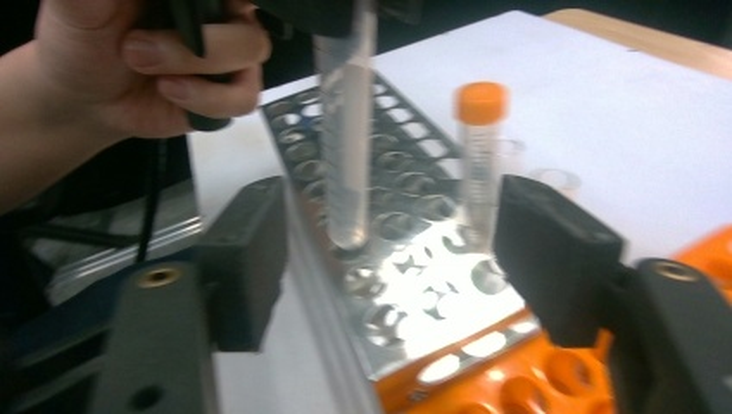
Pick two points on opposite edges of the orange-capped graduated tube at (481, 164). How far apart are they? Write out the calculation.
True size ≈ 7.3 cm
Edges: (481, 83), (481, 250)
Size in pixels = 250 - 83 = 167 px
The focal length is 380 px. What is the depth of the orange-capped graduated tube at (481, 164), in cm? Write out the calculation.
Depth = focal length · true size / size in pixels = 380 · 7.3 / 167 = 16.6 cm
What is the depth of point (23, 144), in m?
0.21
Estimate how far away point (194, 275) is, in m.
0.07
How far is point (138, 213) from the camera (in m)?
1.33
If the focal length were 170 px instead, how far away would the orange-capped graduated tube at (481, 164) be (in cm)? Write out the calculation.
Depth = focal length · true size / size in pixels = 170 · 7.3 / 167 = 7.4 cm
